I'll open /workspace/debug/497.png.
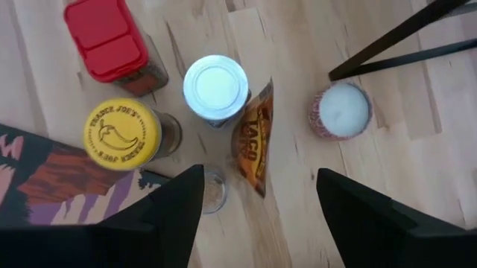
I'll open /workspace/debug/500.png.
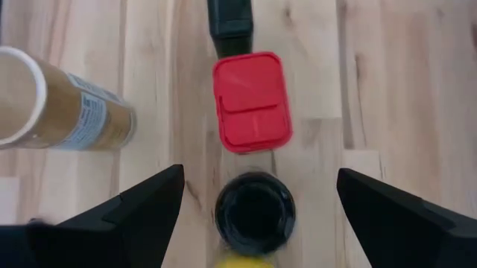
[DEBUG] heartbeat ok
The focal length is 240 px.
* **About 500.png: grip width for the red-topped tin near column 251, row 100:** 1.9 in
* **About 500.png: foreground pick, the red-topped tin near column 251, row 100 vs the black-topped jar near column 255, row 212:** the black-topped jar
